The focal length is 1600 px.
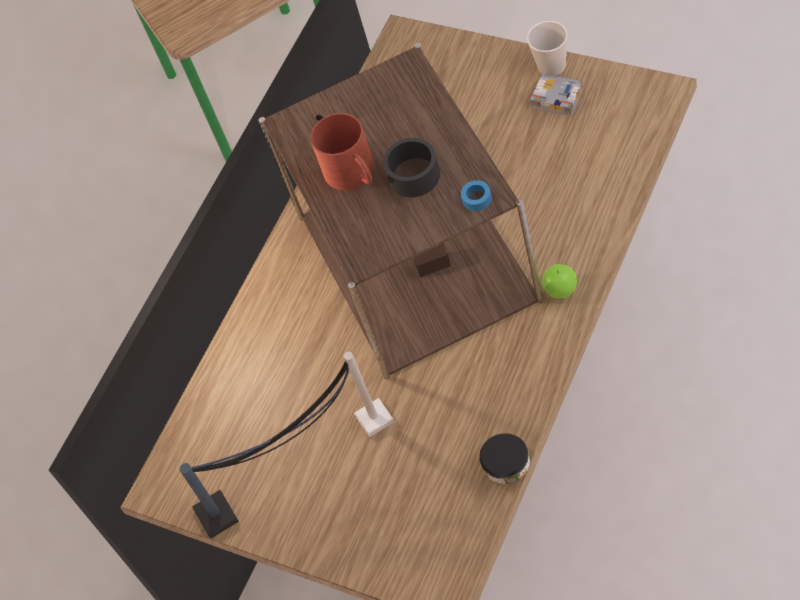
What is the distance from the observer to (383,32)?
338.2 centimetres

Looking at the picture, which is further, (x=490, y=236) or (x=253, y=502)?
(x=490, y=236)

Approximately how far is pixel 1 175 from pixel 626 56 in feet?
5.812

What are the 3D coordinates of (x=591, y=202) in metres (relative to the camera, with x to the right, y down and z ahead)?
(0.365, -0.186, 3.052)

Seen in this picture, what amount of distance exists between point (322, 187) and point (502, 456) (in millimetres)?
561

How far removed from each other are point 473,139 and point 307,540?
754 millimetres

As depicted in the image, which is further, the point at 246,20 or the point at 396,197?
the point at 246,20

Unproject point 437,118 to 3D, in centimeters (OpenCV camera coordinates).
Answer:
(6.6, -32.0, 282.7)

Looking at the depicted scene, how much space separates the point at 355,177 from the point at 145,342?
54.8cm

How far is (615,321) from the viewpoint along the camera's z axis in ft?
12.771

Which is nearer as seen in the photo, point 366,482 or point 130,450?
point 366,482

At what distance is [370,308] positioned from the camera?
9.864 ft

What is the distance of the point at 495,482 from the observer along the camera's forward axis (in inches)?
109.03

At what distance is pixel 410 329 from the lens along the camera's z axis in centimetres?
296.5

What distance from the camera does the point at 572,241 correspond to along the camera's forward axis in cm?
301.2

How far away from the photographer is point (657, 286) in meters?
3.924

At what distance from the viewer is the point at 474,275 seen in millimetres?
3003
